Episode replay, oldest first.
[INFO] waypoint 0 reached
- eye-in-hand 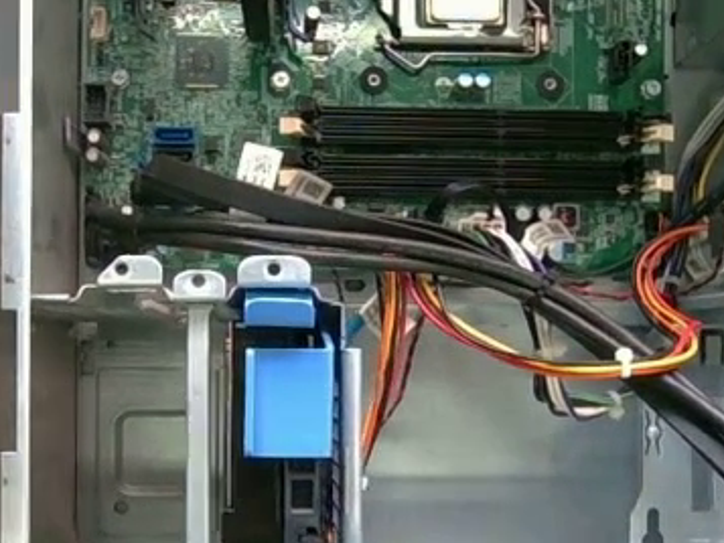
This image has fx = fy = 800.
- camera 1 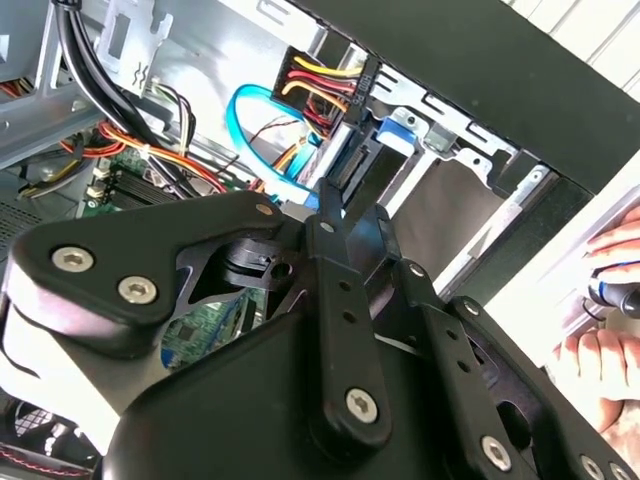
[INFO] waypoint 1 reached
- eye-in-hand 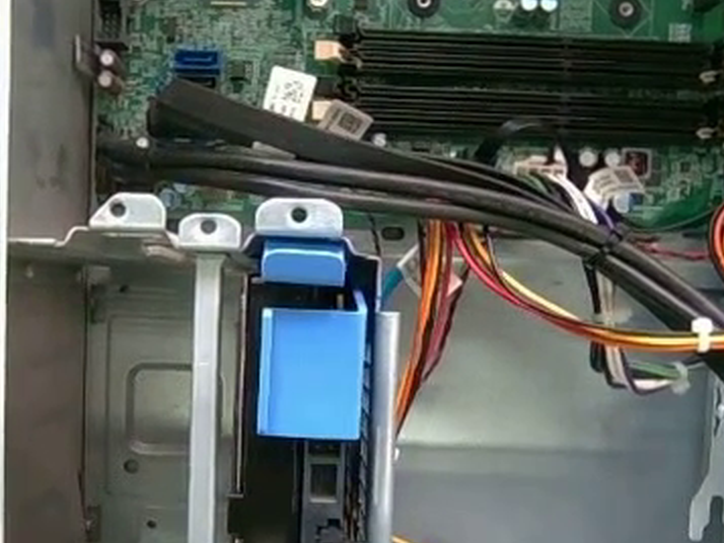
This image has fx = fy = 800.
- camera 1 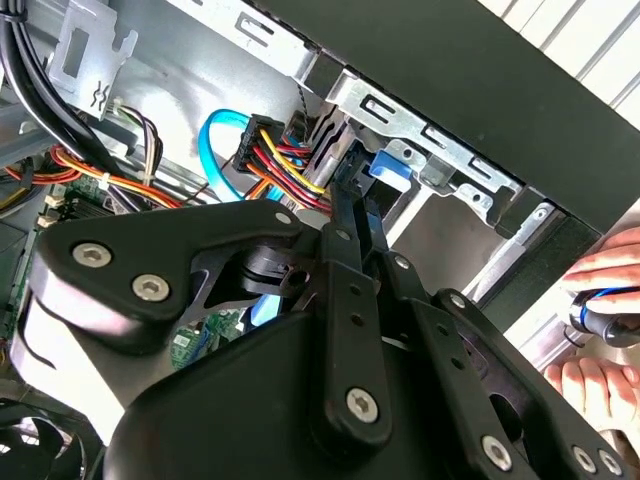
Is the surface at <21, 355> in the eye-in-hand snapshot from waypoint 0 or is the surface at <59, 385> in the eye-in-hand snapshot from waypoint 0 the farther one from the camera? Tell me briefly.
The more distant is the surface at <59, 385> in the eye-in-hand snapshot from waypoint 0.

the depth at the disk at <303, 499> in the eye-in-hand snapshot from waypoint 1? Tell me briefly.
16.4 cm, roughly.

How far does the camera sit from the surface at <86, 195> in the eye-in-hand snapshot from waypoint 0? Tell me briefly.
About 31.6 cm from the camera.

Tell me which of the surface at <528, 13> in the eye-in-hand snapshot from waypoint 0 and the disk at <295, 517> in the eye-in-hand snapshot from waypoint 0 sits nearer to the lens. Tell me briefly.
That would be the disk at <295, 517> in the eye-in-hand snapshot from waypoint 0.

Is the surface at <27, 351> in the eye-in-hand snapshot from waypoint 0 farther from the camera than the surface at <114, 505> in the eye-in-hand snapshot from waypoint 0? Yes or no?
No

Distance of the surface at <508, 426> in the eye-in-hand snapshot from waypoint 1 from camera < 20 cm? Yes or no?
No

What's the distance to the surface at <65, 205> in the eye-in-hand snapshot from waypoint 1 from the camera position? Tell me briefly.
Looks like 25.6 cm.

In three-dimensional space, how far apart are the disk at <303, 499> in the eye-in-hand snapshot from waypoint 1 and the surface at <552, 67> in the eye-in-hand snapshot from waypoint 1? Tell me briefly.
That's roughly 20.3 cm.

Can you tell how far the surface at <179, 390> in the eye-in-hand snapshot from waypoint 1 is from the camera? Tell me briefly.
30.8 cm, roughly.

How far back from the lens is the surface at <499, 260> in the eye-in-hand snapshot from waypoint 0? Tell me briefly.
It's about 27.9 cm away.

